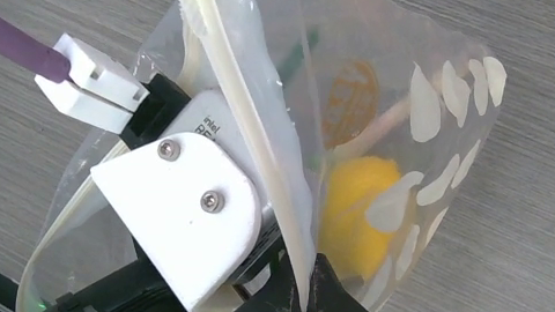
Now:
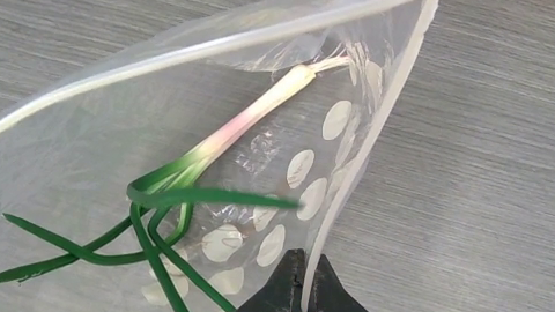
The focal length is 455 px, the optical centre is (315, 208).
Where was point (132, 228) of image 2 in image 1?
hidden
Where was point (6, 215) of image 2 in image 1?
hidden
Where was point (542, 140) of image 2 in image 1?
out of view
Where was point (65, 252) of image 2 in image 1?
hidden
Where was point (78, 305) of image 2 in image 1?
hidden
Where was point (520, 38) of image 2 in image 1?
out of view
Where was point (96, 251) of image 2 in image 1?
hidden
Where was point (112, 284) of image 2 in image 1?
hidden
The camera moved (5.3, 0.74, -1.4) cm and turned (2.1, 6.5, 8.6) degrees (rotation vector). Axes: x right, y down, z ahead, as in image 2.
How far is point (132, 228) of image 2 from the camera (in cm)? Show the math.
In image 1: hidden, so can't triangulate
Depth by eye ≈ 35.1 cm
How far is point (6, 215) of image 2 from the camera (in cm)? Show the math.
In image 1: hidden, so can't triangulate
Depth by eye ≈ 35.9 cm
